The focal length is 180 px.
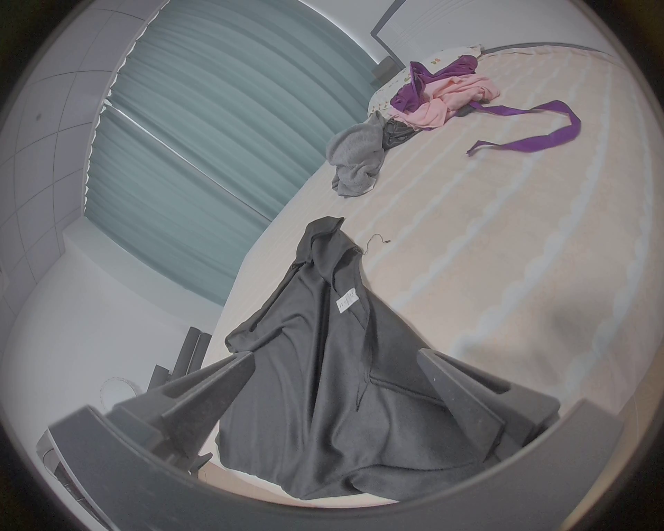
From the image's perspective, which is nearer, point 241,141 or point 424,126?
point 424,126

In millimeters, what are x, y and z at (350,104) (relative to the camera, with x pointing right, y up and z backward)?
(160, 1341, -1167)

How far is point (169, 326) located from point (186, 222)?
141.1 cm

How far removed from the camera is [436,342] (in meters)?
0.132

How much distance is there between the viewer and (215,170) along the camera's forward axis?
1330 millimetres

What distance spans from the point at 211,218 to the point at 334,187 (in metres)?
1.649

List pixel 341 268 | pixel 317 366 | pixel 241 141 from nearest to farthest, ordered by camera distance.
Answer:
pixel 317 366
pixel 341 268
pixel 241 141

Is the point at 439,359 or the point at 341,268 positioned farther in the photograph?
the point at 341,268

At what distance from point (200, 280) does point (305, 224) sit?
7.339 ft

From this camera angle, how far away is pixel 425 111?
0.299 meters

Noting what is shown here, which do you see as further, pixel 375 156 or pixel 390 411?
pixel 375 156

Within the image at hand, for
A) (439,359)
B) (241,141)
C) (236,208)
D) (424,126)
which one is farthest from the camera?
(236,208)

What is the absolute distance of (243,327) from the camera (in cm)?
44.6

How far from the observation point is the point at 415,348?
0.139 metres

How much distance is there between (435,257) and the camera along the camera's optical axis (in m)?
0.176

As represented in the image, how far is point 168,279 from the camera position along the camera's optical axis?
1972 mm

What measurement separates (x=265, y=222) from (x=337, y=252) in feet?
5.318

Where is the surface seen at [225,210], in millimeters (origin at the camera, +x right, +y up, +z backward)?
(-1048, 550, -1572)

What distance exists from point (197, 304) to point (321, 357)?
272.5 centimetres

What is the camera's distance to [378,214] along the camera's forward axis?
299 millimetres

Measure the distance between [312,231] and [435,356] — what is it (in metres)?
0.336

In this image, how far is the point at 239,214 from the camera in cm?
162.7

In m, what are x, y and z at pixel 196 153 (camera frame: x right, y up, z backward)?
(-1.195, 1.002, -1.193)
